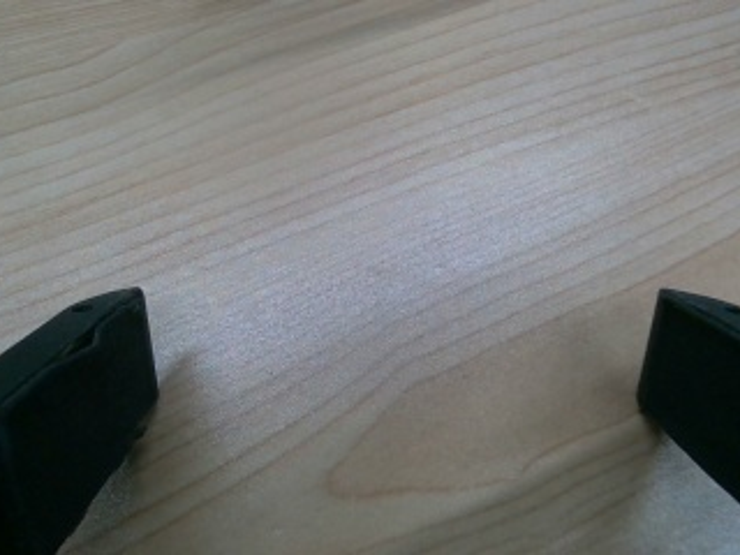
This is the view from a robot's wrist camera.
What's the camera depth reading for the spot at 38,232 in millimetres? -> 109mm
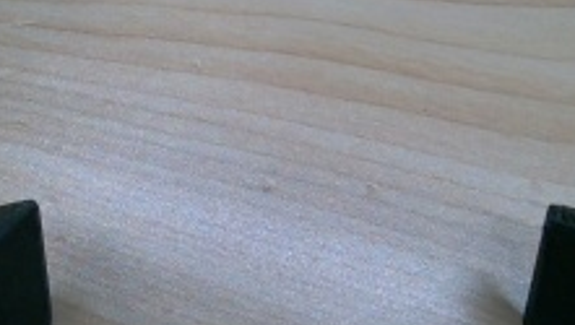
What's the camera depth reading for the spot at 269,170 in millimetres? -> 114mm
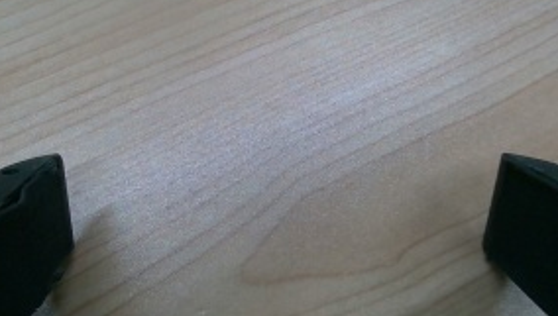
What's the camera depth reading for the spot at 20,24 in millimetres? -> 119mm
